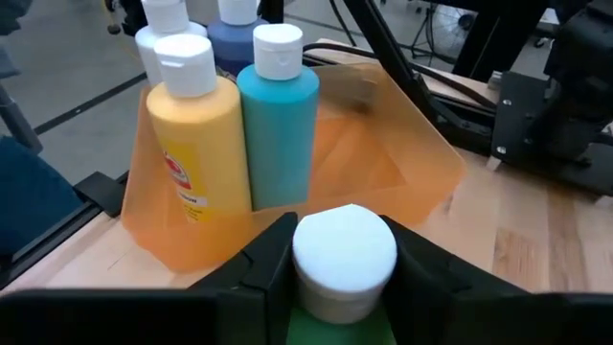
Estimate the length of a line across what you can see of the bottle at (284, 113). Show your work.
True span: about 4.4 cm
Edges: (244, 119), (316, 110)
Apparent span = sqrt((316 - 244)^2 + (119 - 110)^2) = 73 px
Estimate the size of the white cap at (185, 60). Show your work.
True span: about 3.1 cm
Edges: (180, 34), (192, 96)
Apparent span = sqrt((192 - 180)^2 + (96 - 34)^2) = 63 px
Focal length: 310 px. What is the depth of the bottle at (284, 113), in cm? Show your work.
Distance from the camera = focal length * true span / apparent span = 310 * 4.4 / 73 = 18.7 cm
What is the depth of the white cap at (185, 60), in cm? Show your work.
Distance from the camera = focal length * true span / apparent span = 310 * 3.1 / 63 = 15.3 cm
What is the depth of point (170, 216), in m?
0.263
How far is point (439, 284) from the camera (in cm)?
6.1
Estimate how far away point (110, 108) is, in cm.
177.3
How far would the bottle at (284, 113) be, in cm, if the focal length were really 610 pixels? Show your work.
Distance from the camera = focal length * true span / apparent span = 610 * 4.4 / 73 = 36.8 cm
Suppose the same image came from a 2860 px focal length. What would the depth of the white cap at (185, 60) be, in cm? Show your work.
Distance from the camera = focal length * true span / apparent span = 2860 * 3.1 / 63 = 140.7 cm
